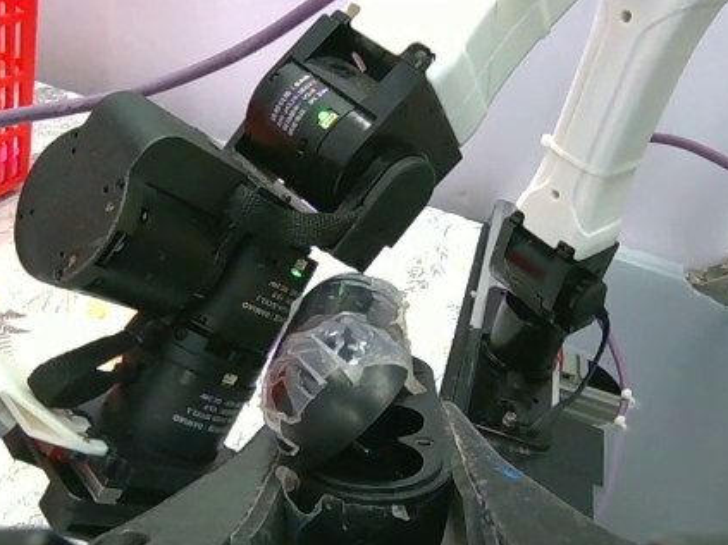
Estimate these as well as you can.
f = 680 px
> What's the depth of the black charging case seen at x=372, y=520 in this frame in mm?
89 millimeters
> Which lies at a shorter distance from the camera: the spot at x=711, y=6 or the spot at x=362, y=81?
the spot at x=362, y=81
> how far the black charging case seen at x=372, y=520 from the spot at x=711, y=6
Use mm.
388 millimeters
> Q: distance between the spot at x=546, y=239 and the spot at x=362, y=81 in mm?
250 millimeters
